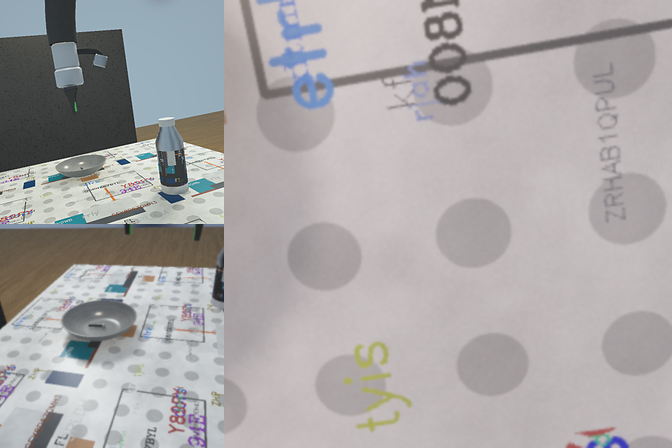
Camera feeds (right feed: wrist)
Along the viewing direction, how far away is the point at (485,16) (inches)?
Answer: Depth: 10.1 in.
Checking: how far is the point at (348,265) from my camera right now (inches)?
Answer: I'd say 11.0 in.
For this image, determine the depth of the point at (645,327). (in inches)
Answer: I'd say 11.5 in.
